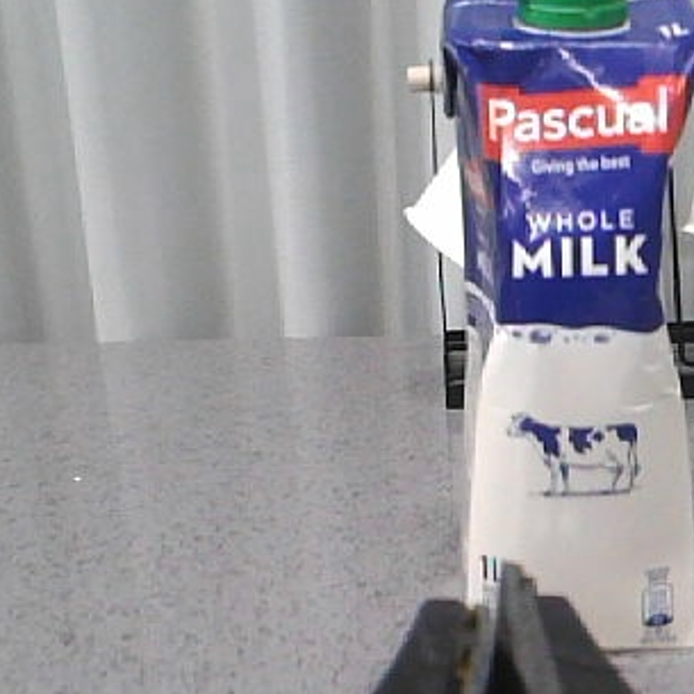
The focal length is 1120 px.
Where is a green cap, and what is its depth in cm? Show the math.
Position in the image: (567, 3)
Opposite edges: (517, 2), (626, 2)
Size in pixels = 626 - 517 = 109 px
Real size ~ 3.0 cm
Distance = focal length * real size / size in pixels = 1120 * 3.0 / 109 = 30.8 cm
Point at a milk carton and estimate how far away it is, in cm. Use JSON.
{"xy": [572, 67], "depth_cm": 29.9}
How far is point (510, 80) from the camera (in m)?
0.30
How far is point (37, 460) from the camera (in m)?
0.55
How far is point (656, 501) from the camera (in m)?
0.34
